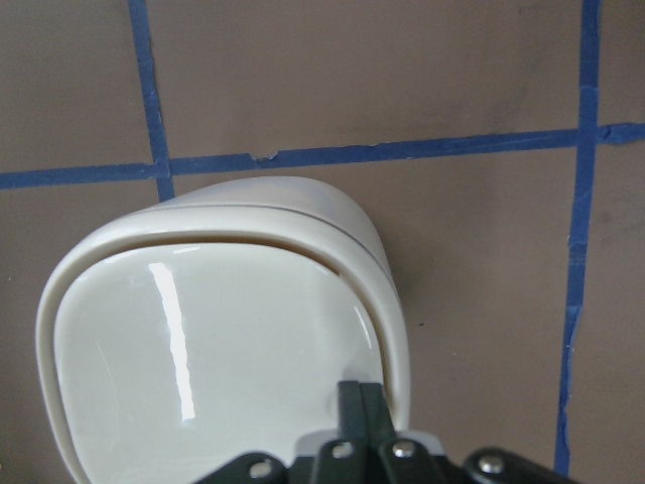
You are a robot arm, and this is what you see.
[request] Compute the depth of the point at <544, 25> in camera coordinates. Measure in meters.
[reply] 0.243 meters
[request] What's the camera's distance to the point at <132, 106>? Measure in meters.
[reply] 0.266 meters
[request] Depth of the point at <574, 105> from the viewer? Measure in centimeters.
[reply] 25.3 centimeters
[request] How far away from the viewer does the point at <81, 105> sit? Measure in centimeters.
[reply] 26.8 centimeters
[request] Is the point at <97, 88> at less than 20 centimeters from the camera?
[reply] No
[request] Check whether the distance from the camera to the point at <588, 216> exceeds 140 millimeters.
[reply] Yes
